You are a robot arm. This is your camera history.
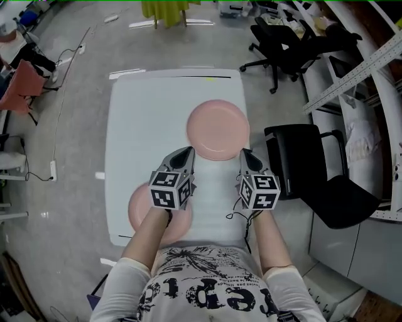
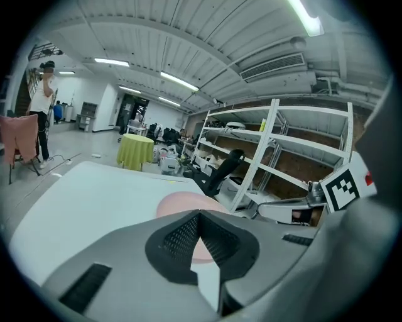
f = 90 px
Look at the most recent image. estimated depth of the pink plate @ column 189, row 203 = 1.1 feet
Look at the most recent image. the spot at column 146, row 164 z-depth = 7.7 feet
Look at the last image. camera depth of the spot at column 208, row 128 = 8.4 feet
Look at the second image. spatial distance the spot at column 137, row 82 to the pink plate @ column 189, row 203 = 19.8 feet
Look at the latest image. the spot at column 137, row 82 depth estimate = 11.4 feet
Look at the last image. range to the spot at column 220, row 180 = 4.3 feet
